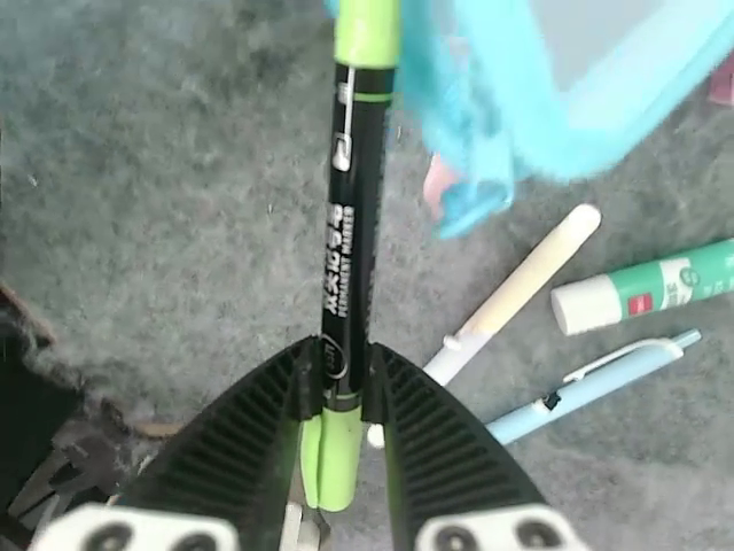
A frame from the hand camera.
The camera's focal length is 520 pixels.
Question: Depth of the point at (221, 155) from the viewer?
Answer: About 7.7 inches.

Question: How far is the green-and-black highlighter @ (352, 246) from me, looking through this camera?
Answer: About 4.4 inches.

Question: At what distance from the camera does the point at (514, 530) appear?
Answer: About 3.0 inches.

